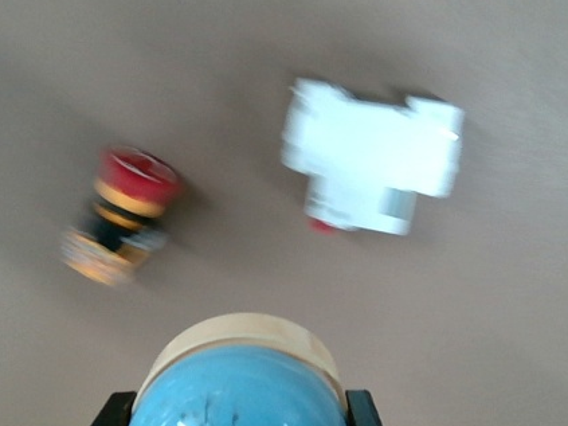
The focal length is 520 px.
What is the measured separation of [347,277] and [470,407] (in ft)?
0.36

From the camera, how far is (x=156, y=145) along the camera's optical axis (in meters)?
0.31

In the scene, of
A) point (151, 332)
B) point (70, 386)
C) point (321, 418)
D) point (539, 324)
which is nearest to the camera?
point (321, 418)

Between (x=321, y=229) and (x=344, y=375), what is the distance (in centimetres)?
10.7

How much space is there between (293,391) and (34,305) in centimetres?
29.1

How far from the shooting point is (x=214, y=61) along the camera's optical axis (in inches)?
11.31

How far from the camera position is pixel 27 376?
14.71 inches

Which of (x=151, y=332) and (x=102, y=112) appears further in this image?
(x=151, y=332)

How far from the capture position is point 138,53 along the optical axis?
0.29 meters

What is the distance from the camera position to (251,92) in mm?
288

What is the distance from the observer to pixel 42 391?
37.5 centimetres

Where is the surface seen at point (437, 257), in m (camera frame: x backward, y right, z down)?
(-0.291, 0.085, 0.025)

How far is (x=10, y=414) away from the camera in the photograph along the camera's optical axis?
1.270 ft

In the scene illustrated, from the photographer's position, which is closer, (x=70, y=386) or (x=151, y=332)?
(x=151, y=332)

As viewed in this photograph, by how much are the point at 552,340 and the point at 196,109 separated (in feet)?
0.78

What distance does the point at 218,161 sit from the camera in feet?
0.99

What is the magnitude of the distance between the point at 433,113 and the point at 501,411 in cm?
18.7

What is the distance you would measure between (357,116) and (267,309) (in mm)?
137

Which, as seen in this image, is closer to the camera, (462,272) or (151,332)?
(462,272)

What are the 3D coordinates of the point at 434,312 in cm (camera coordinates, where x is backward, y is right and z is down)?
(-30.0, 8.7, 5.7)

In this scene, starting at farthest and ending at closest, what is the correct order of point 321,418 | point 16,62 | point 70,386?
point 70,386 > point 16,62 > point 321,418

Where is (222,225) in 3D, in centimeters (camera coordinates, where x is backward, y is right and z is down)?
(-31.2, -3.7, 0.7)

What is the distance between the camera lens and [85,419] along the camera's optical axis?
0.37 metres
